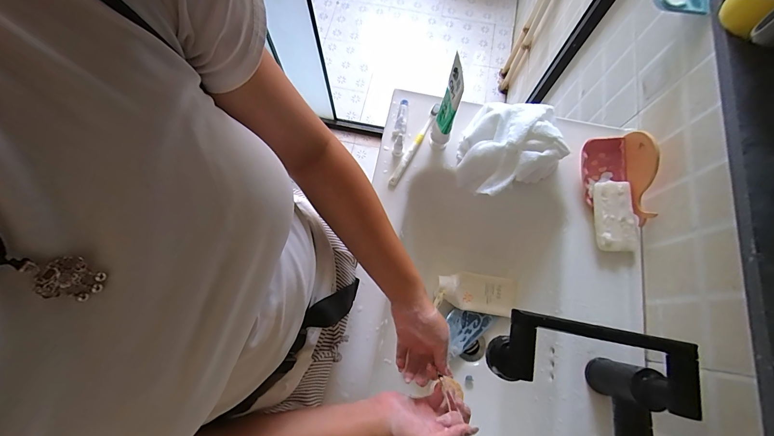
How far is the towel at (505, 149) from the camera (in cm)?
58.6
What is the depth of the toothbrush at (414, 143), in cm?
60.6
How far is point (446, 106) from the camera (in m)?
0.51
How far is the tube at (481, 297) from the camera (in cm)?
64.2
